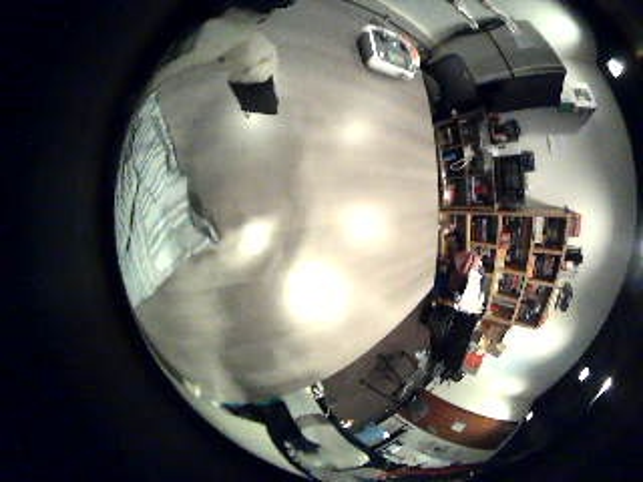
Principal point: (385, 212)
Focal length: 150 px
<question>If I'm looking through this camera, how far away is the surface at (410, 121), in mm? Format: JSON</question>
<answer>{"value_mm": 390}</answer>
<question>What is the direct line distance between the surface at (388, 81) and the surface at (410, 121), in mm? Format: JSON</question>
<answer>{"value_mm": 132}</answer>
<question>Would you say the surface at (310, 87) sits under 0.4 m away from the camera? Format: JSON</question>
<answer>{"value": true}</answer>
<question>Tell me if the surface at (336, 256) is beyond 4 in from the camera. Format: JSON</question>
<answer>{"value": true}</answer>
